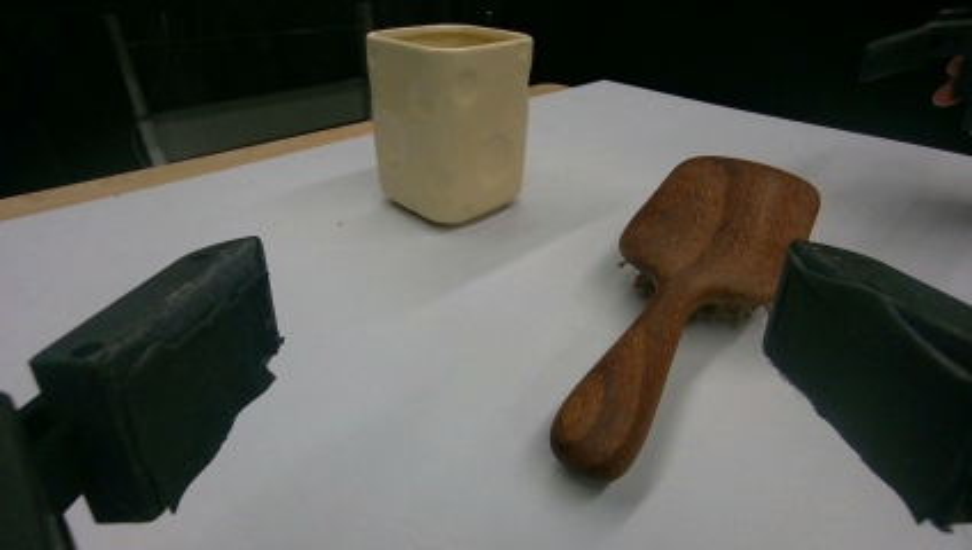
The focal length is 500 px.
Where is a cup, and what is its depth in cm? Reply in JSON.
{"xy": [448, 69], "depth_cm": 26.6}
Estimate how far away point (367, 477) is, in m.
0.173
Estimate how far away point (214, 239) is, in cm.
30.6
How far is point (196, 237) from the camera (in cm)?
30.9
